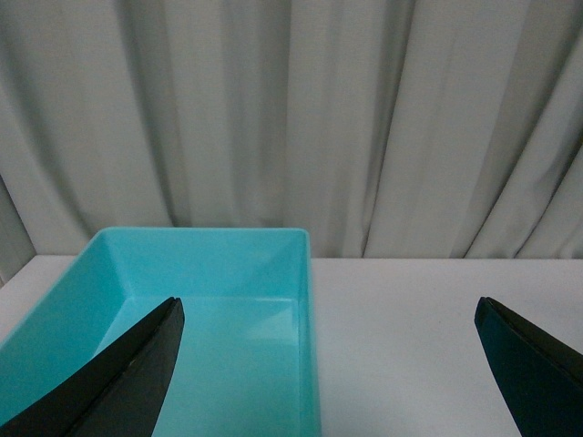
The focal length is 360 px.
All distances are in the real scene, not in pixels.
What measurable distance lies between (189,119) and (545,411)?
41.4 cm

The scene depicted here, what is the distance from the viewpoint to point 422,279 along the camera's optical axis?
0.513 metres

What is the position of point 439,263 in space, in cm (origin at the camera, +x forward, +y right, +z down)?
(54.7, 22.4, 6.0)

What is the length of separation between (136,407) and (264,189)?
16.78 inches

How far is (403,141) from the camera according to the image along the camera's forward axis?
436mm

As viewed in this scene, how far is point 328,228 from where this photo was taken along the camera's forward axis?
522mm

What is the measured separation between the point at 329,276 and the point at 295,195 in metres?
0.126

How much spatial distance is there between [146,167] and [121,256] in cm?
11.2

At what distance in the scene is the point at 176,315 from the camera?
9.5 cm

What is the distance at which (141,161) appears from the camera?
440 millimetres

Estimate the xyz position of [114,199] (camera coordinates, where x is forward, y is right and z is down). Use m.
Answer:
(0.474, -0.232, -0.031)

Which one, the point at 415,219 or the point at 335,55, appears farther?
the point at 415,219

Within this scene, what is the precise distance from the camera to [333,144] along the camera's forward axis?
1.463ft

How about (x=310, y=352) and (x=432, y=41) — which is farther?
(x=432, y=41)

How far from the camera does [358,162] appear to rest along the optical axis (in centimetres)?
45.9

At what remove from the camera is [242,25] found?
380 mm

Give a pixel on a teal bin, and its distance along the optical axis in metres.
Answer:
(128, 274), 0.445 metres

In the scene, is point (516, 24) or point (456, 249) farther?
point (456, 249)
